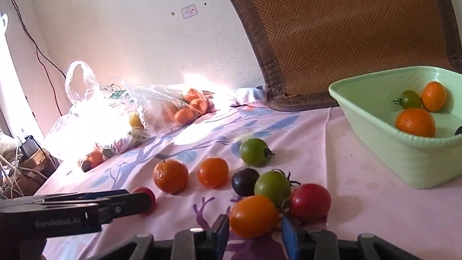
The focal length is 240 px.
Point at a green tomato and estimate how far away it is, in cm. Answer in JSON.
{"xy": [254, 151], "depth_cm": 23.9}
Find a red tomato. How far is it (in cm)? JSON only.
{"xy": [310, 204], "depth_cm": 15.5}
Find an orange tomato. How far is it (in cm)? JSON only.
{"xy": [418, 122], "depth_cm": 17.6}
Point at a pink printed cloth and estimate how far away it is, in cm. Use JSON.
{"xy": [328, 156], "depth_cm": 22.6}
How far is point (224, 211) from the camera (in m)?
0.204
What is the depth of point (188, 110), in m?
0.457
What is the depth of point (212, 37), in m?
0.429
